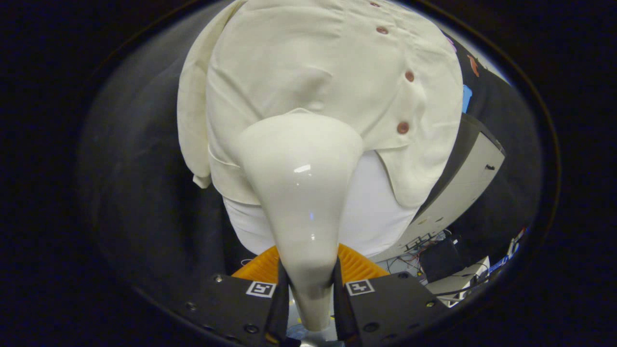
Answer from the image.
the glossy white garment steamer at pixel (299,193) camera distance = 10.4 cm.
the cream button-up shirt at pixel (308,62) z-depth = 10.9 cm.
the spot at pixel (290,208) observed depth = 10.3 cm.
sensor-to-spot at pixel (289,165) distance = 10.3 cm.
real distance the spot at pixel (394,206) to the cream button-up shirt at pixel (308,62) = 25.4 cm.
